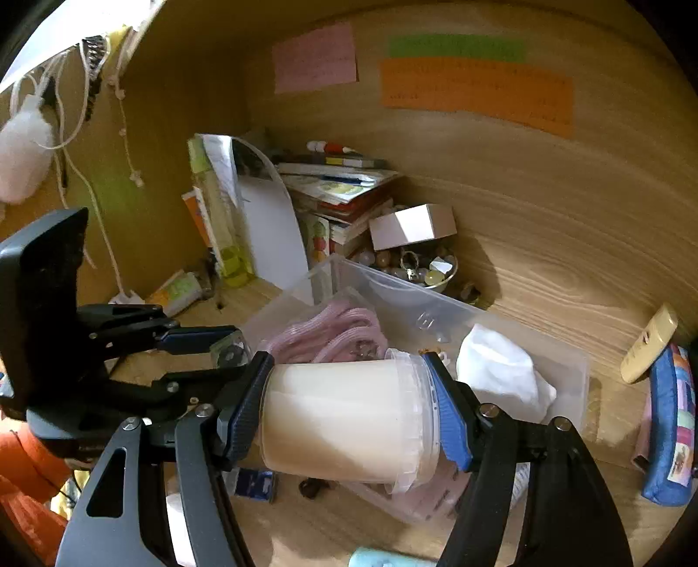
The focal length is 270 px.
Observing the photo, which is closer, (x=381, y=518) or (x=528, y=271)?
(x=381, y=518)

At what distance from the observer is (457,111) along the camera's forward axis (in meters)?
0.209

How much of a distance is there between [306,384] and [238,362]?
7.2 cm

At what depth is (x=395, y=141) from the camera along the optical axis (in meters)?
0.272

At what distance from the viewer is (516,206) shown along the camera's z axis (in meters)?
0.227

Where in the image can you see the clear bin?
[563,371]

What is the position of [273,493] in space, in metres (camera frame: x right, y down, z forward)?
(-0.055, 0.157, 0.159)

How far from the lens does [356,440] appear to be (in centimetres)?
8.0

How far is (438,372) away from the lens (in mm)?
94

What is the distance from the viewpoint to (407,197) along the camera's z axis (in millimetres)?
307

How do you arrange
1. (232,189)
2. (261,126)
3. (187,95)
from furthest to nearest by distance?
(261,126), (187,95), (232,189)

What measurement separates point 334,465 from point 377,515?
123 mm

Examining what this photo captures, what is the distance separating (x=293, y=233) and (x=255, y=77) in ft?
1.000

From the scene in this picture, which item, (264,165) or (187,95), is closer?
(264,165)

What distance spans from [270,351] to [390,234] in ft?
0.524

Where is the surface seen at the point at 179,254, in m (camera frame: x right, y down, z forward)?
(-0.267, -0.057, 0.373)

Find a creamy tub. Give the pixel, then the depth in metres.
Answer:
[345, 419], 0.084 metres

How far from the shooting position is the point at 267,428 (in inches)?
3.47

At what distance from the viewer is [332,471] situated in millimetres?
83
